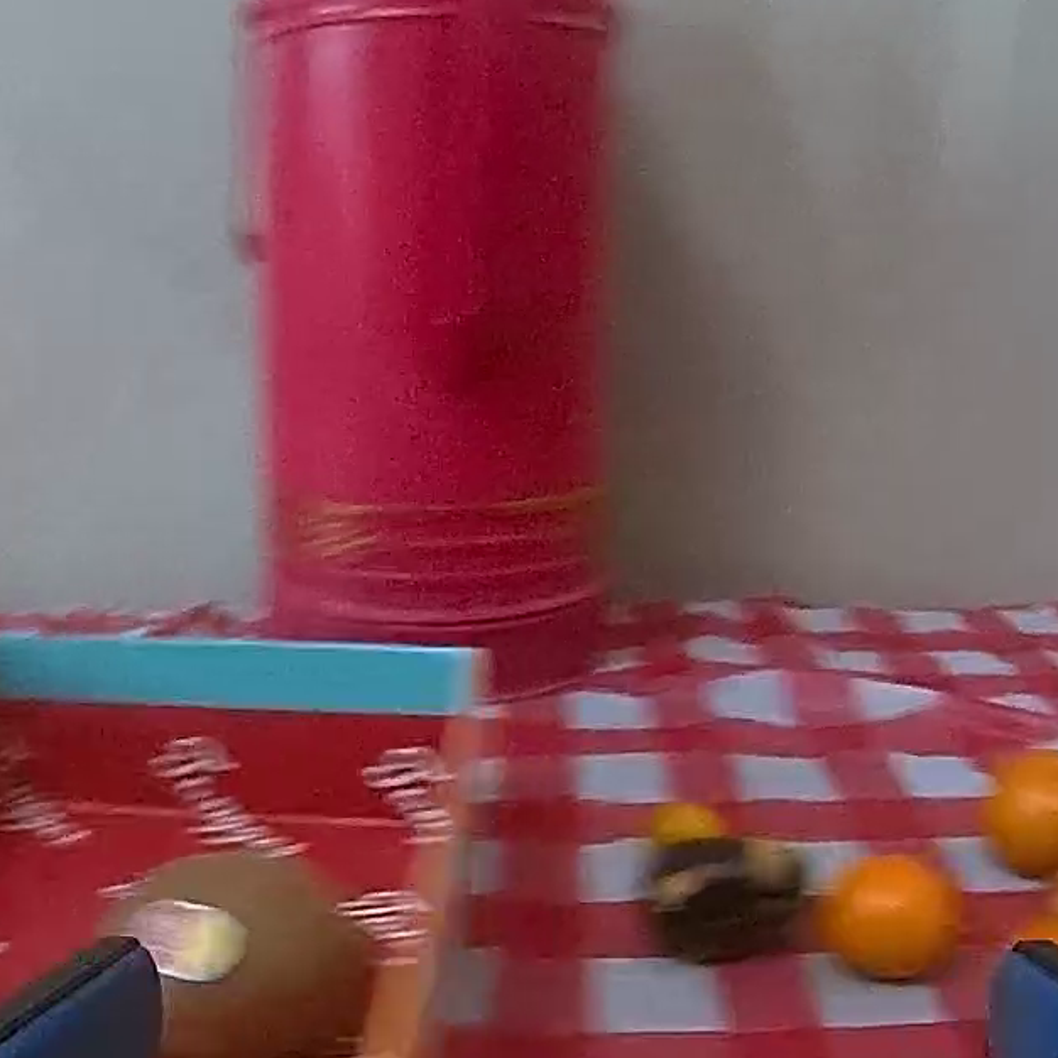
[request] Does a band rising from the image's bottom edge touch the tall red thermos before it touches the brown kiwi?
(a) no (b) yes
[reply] (a)
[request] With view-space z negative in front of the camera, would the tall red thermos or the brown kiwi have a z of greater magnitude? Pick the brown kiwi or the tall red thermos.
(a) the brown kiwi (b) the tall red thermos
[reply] (b)
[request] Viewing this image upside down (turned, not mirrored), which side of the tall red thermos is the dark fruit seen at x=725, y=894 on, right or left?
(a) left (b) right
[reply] (a)
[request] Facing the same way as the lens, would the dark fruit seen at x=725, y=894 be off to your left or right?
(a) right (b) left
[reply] (a)
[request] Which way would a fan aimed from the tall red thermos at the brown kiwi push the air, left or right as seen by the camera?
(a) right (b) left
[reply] (b)
